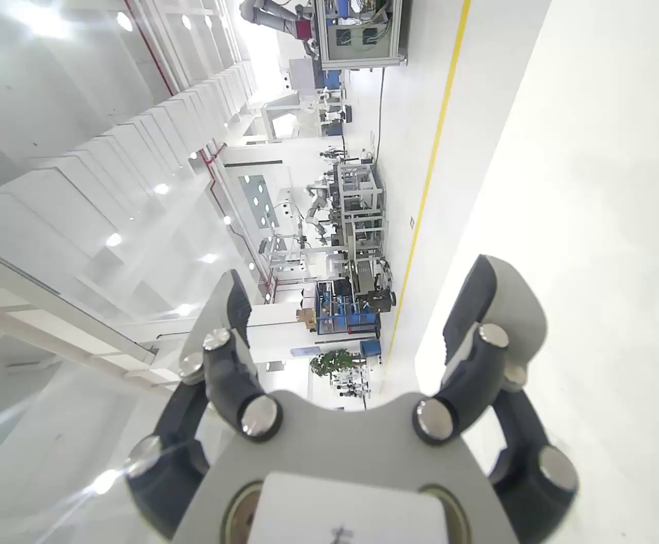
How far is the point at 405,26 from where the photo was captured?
2.346 metres

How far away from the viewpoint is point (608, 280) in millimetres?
194

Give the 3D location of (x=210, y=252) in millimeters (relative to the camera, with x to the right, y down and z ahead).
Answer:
(-2934, -47, 4837)

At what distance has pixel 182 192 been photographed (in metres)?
4.018

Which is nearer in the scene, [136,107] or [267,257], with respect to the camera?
[136,107]

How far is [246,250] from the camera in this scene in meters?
6.303

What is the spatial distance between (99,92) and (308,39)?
3045 millimetres

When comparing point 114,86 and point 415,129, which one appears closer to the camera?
point 415,129

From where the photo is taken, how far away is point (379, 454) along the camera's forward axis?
2.04 inches

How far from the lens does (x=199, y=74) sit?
4559 mm

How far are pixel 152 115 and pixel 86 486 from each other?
486.9 cm

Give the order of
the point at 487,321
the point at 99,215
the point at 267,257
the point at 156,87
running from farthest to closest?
1. the point at 267,257
2. the point at 156,87
3. the point at 99,215
4. the point at 487,321

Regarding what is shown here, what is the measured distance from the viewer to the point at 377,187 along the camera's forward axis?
396.8 centimetres

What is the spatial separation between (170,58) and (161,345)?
4701 mm

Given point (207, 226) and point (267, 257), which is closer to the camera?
point (207, 226)

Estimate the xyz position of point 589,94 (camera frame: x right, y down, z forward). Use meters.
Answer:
(0.201, -0.134, 0.192)

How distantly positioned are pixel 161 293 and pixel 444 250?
430.4cm

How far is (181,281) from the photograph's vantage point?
4.125 m

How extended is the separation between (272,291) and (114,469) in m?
4.259

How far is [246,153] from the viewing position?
219.88 inches

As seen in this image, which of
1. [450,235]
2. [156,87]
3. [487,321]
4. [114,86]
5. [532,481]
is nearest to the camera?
[532,481]

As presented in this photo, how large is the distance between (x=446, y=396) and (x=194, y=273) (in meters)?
5.281

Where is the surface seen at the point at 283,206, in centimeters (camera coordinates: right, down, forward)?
(-182.8, -133.3, 635.6)
